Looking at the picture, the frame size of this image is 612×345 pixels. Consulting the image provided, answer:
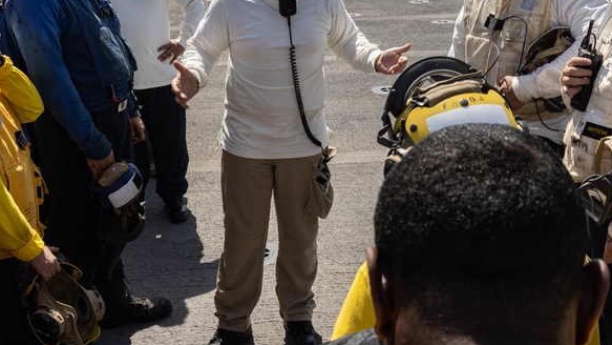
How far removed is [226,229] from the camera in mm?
4407

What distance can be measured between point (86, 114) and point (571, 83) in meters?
2.30

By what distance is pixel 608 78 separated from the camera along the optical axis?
320 centimetres

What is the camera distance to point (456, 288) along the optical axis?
1171mm

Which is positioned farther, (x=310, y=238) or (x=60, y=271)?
(x=310, y=238)

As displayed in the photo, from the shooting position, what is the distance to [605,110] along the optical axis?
3.24 meters

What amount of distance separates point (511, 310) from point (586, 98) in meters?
2.40

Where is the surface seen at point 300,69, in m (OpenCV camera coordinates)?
(-0.03, -0.54, 4.24)

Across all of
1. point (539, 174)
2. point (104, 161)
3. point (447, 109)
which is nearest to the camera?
point (539, 174)

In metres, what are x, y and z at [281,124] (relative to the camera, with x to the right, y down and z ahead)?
(-0.13, -0.25, 4.25)

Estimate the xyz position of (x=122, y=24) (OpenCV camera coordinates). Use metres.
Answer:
(-1.36, -1.09, 5.97)

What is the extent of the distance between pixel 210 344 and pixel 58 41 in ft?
5.80

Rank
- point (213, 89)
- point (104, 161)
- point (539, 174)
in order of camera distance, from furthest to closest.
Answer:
point (213, 89) → point (104, 161) → point (539, 174)

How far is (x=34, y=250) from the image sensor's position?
3.21 m

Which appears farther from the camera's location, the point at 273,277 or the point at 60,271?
the point at 273,277

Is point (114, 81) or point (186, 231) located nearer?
point (114, 81)

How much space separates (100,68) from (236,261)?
126 cm

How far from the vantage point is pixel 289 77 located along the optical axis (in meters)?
4.24

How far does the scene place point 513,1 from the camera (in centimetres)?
409

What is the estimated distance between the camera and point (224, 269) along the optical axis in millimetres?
4441

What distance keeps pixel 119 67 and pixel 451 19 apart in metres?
9.89

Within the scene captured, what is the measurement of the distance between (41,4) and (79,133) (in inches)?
25.6

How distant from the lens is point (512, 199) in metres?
1.19
